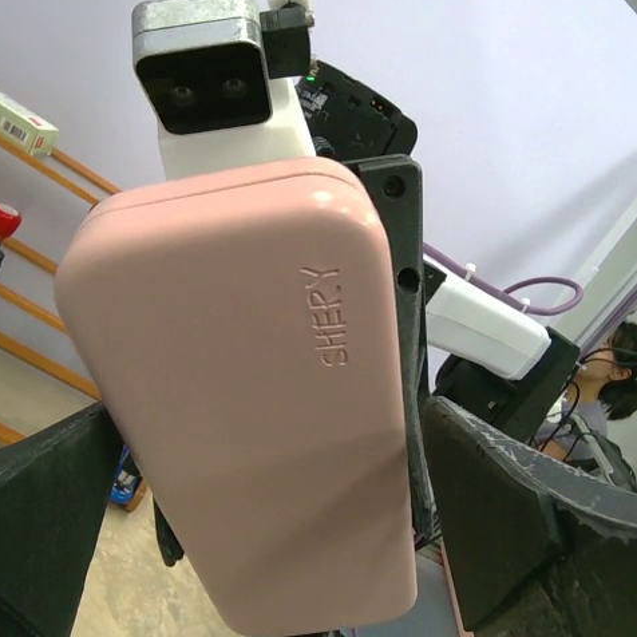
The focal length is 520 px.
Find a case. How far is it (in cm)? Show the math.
Position in the image: (241, 396)
Endpoints: (115, 422), (400, 381)
Span in the image = √((400 - 115)² + (422 - 381)²) = 288 px
Real span ≈ 6.6 cm
Depth = focal length × real span / span in the image = 520 × 6.6 / 288 = 11.9 cm
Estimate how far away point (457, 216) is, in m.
0.807
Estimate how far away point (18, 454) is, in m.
0.097
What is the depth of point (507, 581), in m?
0.089
